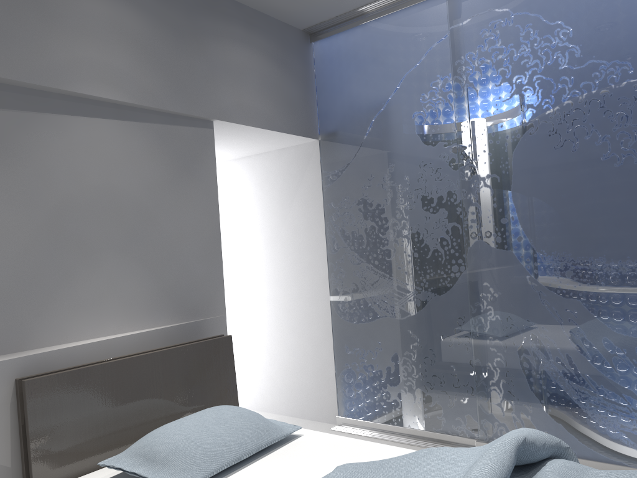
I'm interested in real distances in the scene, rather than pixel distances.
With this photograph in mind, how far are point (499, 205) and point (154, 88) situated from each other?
1929mm

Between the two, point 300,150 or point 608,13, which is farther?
point 300,150

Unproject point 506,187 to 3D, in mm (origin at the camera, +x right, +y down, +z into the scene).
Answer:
(1026, -284, 3019)

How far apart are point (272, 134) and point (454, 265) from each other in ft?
4.68

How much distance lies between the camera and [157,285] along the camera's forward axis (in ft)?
9.09

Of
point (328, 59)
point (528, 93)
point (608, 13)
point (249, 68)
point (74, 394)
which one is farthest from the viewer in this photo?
point (328, 59)

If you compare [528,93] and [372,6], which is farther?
[372,6]

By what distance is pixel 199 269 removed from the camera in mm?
2984

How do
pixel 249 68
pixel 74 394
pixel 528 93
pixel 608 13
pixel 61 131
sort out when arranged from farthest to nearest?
pixel 249 68, pixel 528 93, pixel 608 13, pixel 61 131, pixel 74 394

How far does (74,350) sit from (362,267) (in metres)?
1.90

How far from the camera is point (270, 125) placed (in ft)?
11.4

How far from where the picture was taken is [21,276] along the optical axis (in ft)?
7.43

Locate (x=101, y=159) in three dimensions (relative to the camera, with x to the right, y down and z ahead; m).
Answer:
(-1.01, -0.37, 2.58)

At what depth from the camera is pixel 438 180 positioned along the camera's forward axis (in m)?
3.30

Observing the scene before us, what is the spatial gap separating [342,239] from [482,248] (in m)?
0.99

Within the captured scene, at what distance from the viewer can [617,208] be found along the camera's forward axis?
2.68 m

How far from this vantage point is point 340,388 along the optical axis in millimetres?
3795

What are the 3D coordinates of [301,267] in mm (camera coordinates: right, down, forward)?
(-125, 206, 4016)

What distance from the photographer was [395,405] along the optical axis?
353cm

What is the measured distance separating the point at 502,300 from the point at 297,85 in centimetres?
193

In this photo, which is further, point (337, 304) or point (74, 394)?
point (337, 304)

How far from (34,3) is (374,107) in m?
2.00

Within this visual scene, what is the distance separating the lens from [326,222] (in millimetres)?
3828
